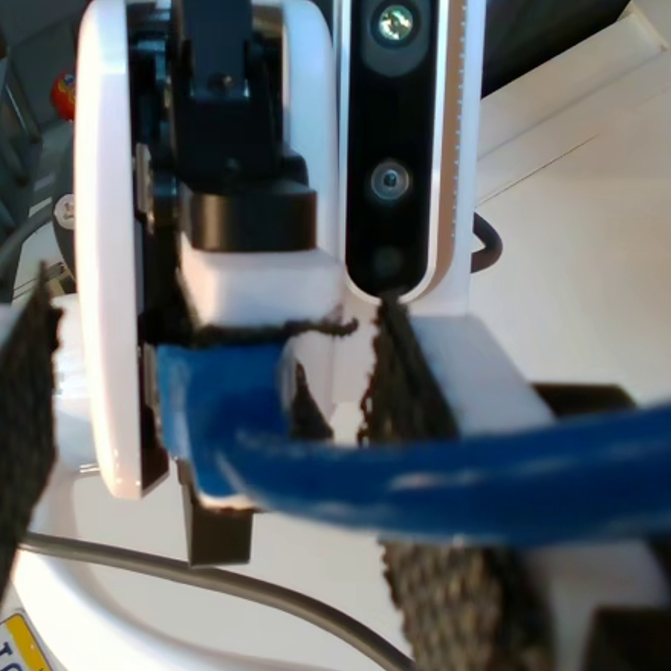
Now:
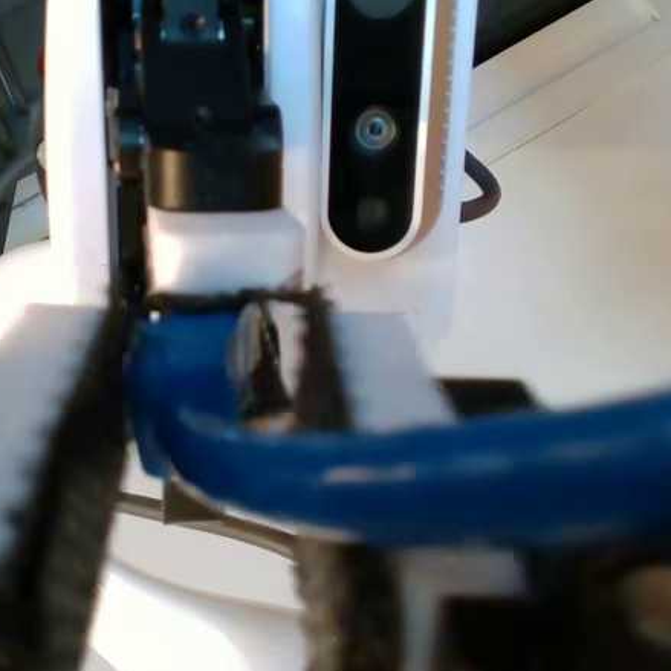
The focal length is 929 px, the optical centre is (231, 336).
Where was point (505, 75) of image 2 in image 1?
[514, 105]
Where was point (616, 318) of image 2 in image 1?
[628, 346]
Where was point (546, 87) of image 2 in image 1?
[555, 117]
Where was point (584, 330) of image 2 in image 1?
[596, 359]
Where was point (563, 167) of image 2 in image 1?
[573, 196]
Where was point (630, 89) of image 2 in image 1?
[639, 118]
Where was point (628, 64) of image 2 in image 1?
[638, 94]
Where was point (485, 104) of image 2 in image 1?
[494, 134]
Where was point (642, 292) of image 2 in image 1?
[654, 320]
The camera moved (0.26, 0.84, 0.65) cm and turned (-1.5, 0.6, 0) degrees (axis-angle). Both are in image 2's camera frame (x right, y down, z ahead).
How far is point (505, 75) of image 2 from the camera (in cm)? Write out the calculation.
Same point in image 1: (514, 105)
Lens distortion: small
Without the rotation = (514, 105) rotated by (1.5, -0.6, 0) degrees = (505, 80)
Parallax in y = 80 - 75 = 5 px, too small to triangulate
Depth ≈ 187.6 cm
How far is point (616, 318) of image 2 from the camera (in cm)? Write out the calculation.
Same point in image 1: (628, 346)
Lens distortion: small
Without the rotation = (628, 346) rotated by (1.5, -0.6, 0) degrees = (617, 322)
Parallax in y = 322 - 318 = 4 px, too small to triangulate
Depth ≈ 178.2 cm
